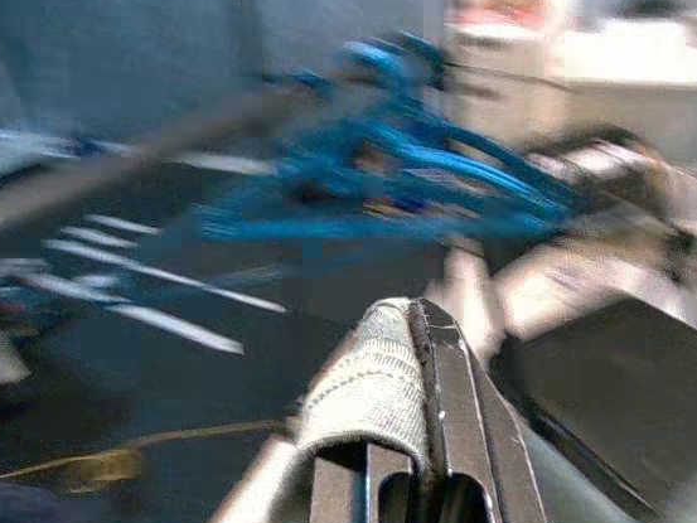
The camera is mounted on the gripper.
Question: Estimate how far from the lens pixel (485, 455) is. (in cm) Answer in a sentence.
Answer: The range from the camera to pixel (485, 455) is 6.9 cm.

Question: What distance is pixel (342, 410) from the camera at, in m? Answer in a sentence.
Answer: From the lens, pixel (342, 410) is about 0.068 m away.

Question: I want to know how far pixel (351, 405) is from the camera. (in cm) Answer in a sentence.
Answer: The distance from the camera to pixel (351, 405) is 6.8 cm.

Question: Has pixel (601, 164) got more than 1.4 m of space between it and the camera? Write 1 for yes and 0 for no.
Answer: 0

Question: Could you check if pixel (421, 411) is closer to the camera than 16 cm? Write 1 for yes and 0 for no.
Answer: 1

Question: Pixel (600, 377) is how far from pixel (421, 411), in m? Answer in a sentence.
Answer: Pixel (600, 377) lies at a distance from pixel (421, 411) of about 0.817 m.

